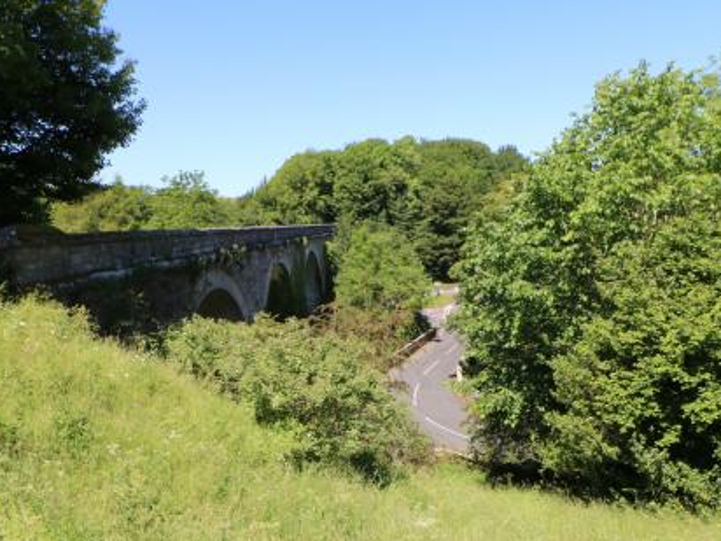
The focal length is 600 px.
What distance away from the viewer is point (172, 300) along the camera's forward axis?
13.3 meters

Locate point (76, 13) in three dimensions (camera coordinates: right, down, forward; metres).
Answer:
(-5.16, -4.66, 10.54)

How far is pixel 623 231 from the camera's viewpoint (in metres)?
14.6

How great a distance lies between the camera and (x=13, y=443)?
5310 mm

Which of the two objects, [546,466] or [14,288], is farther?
[546,466]

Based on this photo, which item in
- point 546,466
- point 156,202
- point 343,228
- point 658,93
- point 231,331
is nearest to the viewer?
point 231,331

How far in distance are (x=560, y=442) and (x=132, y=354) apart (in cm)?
866

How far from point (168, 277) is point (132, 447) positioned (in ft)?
24.8

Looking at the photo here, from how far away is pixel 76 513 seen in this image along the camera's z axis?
4437mm

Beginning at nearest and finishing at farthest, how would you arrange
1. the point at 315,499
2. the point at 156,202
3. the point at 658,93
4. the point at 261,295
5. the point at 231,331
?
the point at 315,499
the point at 231,331
the point at 658,93
the point at 261,295
the point at 156,202

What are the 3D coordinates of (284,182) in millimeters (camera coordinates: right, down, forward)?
(-9011, -10309, 69945)

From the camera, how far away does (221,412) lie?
803cm

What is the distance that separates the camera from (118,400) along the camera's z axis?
694cm

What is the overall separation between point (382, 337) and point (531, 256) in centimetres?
620

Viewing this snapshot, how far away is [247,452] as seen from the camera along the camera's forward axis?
7.27m

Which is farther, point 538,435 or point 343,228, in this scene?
point 343,228

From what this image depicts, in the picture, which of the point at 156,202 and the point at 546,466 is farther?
the point at 156,202

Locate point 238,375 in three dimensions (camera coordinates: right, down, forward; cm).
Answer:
(-192, 164, 942)

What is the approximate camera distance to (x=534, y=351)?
16.0 meters

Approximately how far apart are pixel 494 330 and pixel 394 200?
165 ft

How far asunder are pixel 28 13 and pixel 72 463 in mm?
8082

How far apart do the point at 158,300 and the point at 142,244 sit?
128 cm

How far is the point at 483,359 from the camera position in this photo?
1695cm
